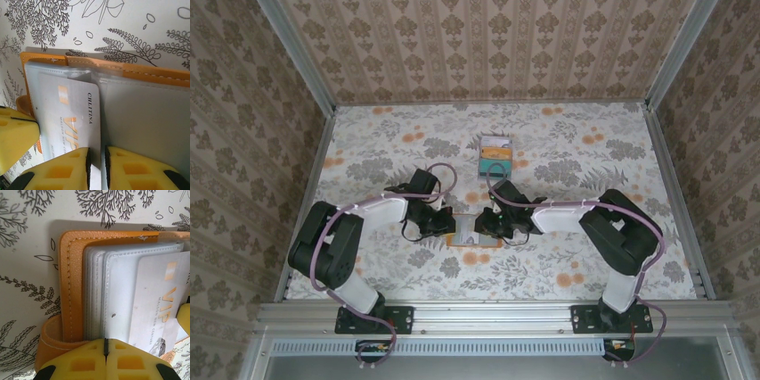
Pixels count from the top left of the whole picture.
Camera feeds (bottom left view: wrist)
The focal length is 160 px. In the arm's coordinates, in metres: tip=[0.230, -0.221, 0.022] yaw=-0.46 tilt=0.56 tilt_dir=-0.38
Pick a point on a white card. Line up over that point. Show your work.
White card: pixel (163, 300)
Where the gripper would land: (95, 335)
Error right in the picture ~ 0.043 m
Error up in the picture ~ 0.019 m
Picture right, in the arm's axes = (cos(yaw), sin(yaw)) = (cos(-0.46), sin(-0.46)) = (0.896, -0.444)
Picture up, in the arm's axes = (-sin(yaw), cos(yaw)) = (0.444, 0.896)
Move = error right * picture right + error up * picture up = 0.043 * (0.896, -0.444) + 0.019 * (0.444, 0.896) = (0.047, -0.002) m
New position = tip + move = (0.230, -0.221) + (0.047, -0.002) = (0.277, -0.223) m
Length of the move = sqrt(0.047**2 + (-0.002)**2) = 0.047 m
Lined up to begin with (within 0.02 m)? 0.047 >= 0.02, so no
